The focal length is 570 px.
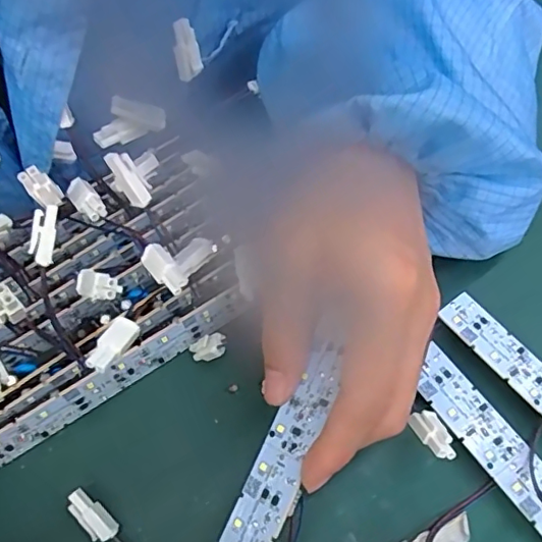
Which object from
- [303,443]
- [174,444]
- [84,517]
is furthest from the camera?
[174,444]

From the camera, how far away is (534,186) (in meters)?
0.252

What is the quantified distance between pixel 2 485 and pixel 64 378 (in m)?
0.059

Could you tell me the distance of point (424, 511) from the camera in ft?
0.835

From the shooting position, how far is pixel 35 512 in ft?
0.875

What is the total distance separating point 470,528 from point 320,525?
0.066m

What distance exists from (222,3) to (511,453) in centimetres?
28.4

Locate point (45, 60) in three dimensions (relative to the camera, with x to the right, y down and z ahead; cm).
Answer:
(-9.6, -9.0, 24.5)

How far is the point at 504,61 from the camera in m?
0.311

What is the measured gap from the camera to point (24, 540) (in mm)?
262

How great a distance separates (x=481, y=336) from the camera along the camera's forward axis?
27.7cm

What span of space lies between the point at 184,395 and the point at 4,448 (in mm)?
85

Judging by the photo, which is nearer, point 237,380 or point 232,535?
point 232,535

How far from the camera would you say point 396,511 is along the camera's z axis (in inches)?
10.08

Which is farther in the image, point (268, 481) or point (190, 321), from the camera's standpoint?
point (190, 321)

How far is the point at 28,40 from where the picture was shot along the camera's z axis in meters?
0.239

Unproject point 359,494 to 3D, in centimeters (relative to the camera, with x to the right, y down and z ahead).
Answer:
(4.1, 10.3, 26.0)

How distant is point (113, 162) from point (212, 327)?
0.316ft

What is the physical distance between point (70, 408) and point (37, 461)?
3.1 centimetres

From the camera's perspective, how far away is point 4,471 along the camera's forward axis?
0.886 ft

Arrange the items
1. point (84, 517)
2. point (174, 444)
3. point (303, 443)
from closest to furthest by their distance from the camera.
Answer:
1. point (303, 443)
2. point (84, 517)
3. point (174, 444)

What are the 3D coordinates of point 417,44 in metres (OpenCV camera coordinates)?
(0.071, -0.111, 0.281)
